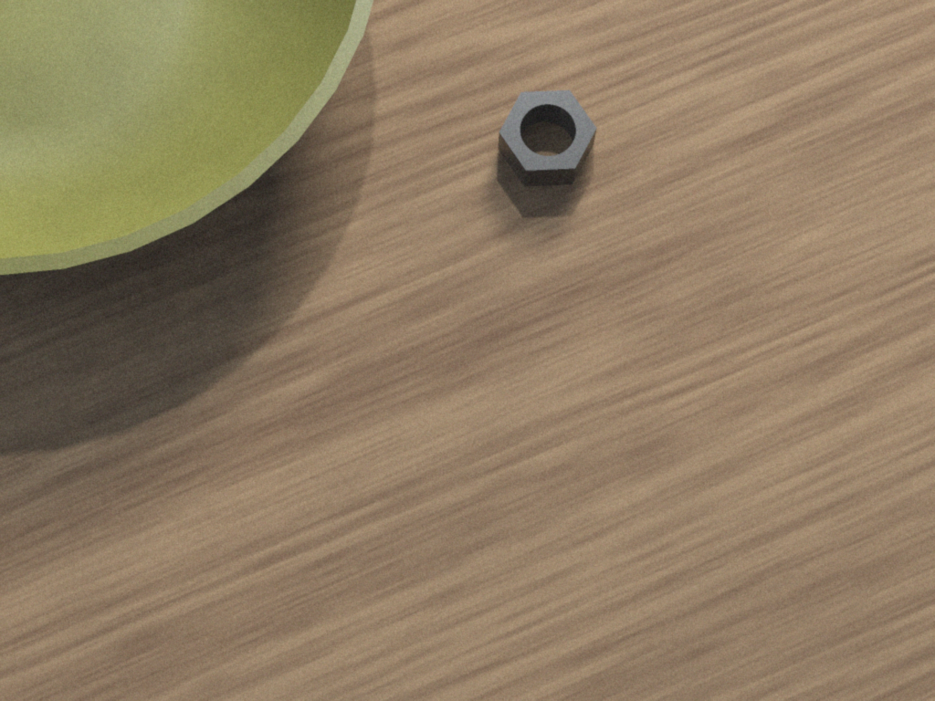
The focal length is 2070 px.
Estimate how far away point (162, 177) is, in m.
0.384
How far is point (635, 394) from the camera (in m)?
0.386
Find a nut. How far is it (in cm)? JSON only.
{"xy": [559, 114], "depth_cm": 39.7}
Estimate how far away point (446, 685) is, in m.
0.369
